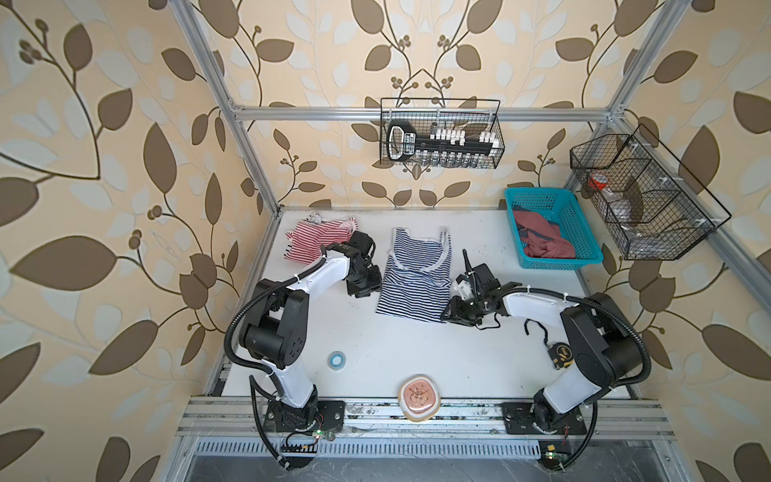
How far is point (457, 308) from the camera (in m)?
0.822
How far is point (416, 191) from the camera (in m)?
1.201
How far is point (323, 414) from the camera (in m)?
0.754
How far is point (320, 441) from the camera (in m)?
0.726
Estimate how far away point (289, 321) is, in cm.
47.9
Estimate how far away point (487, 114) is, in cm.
91.4
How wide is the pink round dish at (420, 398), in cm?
11.1
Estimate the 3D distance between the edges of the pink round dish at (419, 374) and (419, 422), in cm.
10.8
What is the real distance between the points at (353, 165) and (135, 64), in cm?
62.3
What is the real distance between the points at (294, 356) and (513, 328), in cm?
68.2
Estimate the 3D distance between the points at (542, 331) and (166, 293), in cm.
102.4
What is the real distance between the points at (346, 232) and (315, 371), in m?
0.471
